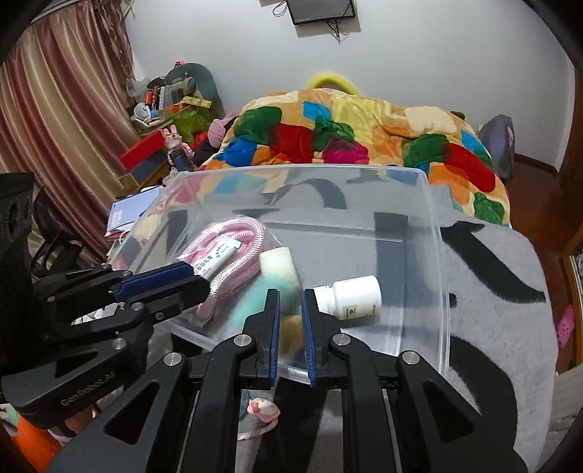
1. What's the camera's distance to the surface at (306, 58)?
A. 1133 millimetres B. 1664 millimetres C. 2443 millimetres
A. 1133 millimetres
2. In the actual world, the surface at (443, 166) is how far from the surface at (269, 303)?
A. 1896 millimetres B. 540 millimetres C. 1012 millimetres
B. 540 millimetres
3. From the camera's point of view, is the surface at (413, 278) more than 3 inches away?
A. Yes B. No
A. Yes
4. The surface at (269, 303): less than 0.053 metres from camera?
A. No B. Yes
A. No
